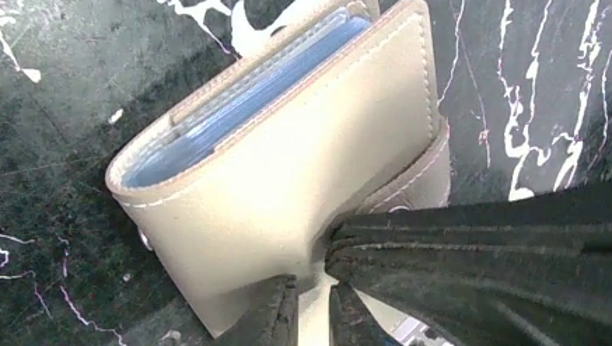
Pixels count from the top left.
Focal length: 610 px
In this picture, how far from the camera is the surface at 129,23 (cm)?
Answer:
~11.1 centimetres.
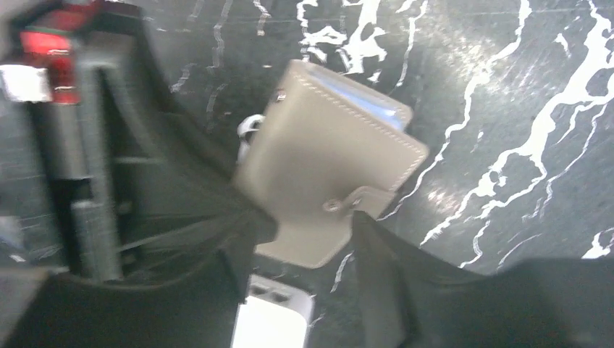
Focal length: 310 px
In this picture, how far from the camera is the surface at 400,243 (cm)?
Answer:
~9.8 centimetres.
